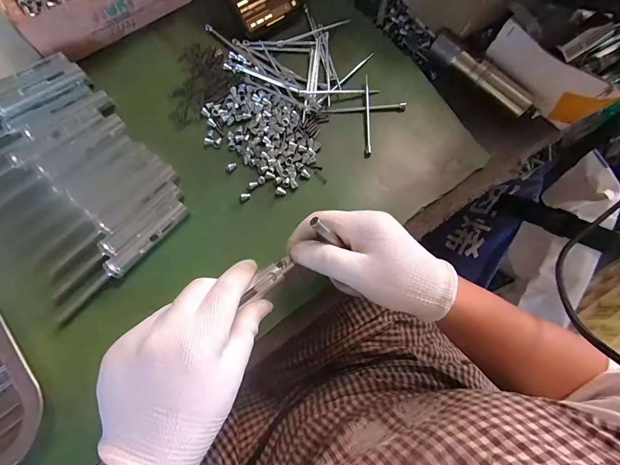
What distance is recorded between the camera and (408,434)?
22.7cm

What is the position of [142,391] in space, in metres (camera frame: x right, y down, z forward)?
(-0.095, 0.090, 0.181)

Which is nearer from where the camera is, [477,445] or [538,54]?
[477,445]

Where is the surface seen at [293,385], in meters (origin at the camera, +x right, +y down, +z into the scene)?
(-0.022, 0.207, 0.432)

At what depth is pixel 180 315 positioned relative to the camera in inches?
7.78

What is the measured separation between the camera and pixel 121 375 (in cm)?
18.5

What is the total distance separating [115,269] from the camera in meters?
0.285

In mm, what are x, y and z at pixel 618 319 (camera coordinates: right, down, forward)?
(472, 133, 486)

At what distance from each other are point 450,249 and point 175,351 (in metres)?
0.509

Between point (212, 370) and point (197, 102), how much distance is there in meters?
0.276

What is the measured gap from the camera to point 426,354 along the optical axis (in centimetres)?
40.3

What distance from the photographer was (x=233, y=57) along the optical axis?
0.356 meters

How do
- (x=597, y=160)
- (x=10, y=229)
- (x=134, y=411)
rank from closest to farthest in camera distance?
1. (x=134, y=411)
2. (x=10, y=229)
3. (x=597, y=160)

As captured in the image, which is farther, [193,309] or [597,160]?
[597,160]

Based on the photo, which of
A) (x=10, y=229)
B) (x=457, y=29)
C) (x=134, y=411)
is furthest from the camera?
(x=457, y=29)

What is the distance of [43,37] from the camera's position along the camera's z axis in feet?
1.035

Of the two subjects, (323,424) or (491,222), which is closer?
(323,424)

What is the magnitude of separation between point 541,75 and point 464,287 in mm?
243

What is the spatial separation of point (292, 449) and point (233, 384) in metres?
0.174

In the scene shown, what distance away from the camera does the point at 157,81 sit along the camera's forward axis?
1.150 ft

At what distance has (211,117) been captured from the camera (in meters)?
0.337

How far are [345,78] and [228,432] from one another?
0.421 metres

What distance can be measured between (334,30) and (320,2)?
4.4 centimetres
